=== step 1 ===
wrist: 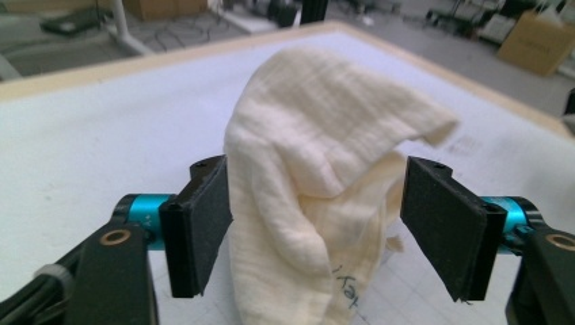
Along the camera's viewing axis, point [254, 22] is two thousand two hundred five millimetres out.
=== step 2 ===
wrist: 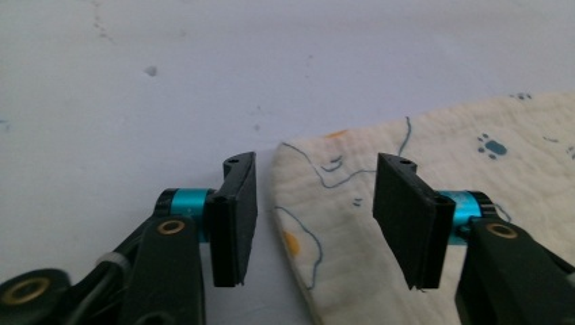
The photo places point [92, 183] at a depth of one hundred seven millimetres.
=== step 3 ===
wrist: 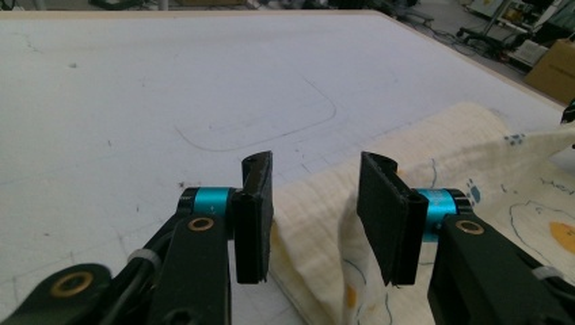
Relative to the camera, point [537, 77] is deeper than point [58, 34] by two thousand one hundred ninety-one millimetres.
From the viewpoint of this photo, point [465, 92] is three hundred seventy-four millimetres away.
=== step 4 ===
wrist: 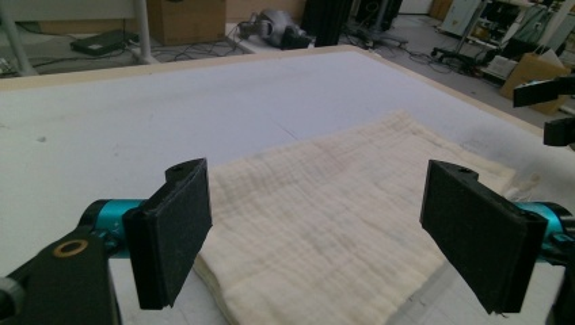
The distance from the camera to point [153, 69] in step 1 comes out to three hundred thirty-six millimetres.
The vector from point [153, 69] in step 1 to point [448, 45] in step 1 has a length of two thousand nine hundred sixty-two millimetres.
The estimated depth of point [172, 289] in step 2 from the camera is fifty millimetres.
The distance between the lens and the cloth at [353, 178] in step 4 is two hundred fifty-eight millimetres.
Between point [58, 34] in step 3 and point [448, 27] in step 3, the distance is three thousand seven hundred seventy-four millimetres.
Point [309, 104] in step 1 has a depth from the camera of one hundred eighty-nine millimetres.
